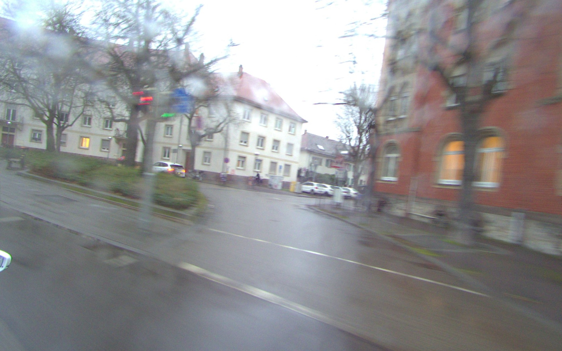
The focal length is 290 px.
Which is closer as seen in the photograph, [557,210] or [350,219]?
[557,210]

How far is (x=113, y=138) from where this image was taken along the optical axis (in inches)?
1619

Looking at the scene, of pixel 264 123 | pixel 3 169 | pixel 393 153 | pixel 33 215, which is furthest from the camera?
pixel 264 123

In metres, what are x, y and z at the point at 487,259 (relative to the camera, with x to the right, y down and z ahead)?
(5.54, 1.99, 7.79)

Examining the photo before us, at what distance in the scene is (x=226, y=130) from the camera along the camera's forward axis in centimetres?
3628

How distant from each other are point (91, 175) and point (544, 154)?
1826cm

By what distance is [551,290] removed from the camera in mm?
5677

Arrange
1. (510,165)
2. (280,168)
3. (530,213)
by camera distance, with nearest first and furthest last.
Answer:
(530,213)
(510,165)
(280,168)

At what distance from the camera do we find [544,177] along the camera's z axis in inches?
402

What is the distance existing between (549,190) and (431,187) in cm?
607

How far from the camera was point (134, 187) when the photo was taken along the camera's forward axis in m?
10.1

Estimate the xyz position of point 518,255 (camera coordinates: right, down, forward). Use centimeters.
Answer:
(706, 208, 864)

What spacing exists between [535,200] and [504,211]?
1.43m

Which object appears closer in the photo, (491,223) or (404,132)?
(491,223)

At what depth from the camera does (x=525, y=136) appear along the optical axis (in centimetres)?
1133

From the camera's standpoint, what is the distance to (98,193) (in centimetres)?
999

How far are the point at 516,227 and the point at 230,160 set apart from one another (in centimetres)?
2988

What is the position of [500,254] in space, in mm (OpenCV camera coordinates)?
(6467, 2015, 8566)

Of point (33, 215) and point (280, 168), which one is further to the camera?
point (280, 168)

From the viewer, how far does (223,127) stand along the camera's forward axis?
36.7 meters

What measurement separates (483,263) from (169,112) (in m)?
8.41

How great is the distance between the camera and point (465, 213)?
9.54 metres

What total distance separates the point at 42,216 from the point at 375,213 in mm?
16130
